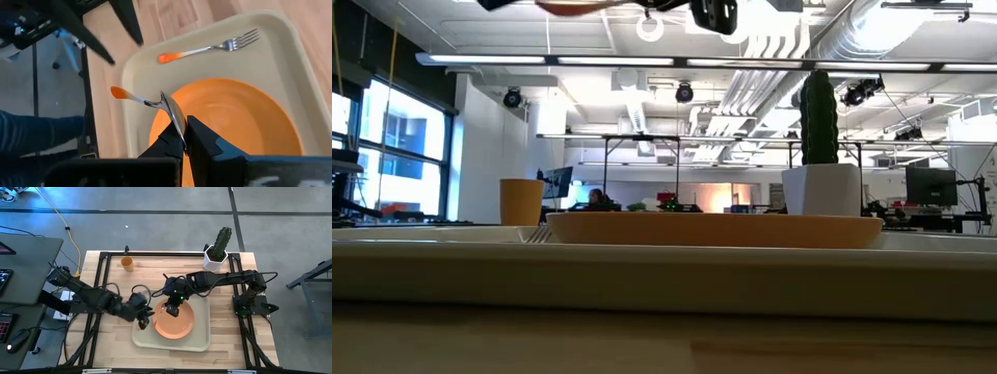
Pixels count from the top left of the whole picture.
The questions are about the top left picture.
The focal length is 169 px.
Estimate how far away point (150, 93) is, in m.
0.381
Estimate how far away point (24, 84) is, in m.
1.936
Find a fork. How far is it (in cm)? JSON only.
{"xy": [207, 49], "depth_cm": 35.1}
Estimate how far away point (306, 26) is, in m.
0.296
